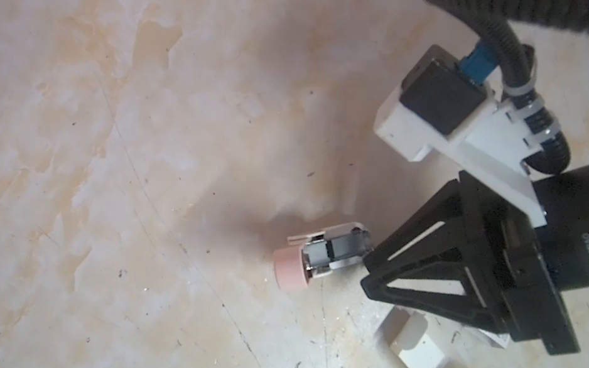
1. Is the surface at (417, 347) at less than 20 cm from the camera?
Nope
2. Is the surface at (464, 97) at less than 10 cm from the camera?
Nope
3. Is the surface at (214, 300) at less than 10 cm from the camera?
Nope
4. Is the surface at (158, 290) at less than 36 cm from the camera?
Yep
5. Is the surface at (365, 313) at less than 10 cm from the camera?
Nope
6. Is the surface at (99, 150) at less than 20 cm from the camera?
Nope
